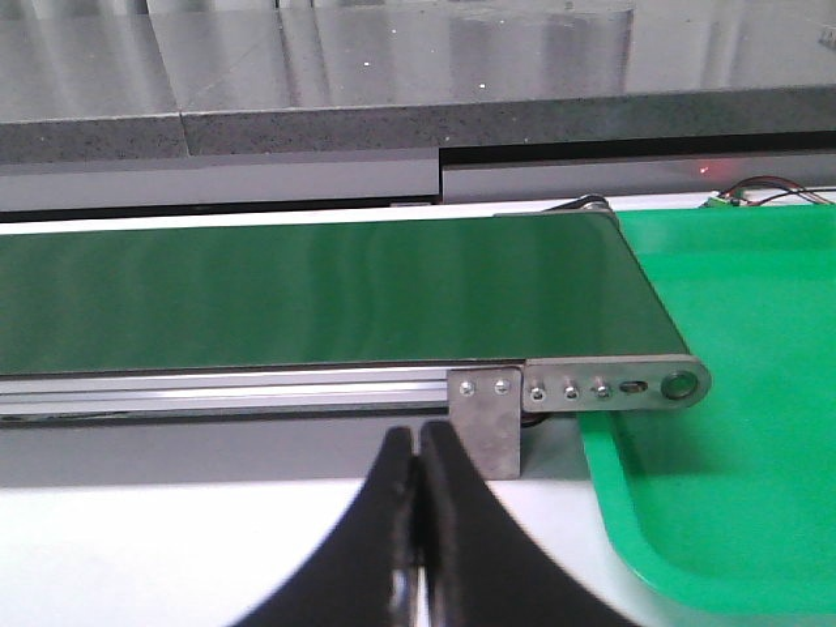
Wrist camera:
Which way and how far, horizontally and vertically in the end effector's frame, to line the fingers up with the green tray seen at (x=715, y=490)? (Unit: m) Shift 0.136 metres to the right and 0.119 metres down.
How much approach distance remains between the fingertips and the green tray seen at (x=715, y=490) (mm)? Estimated 155 millimetres.
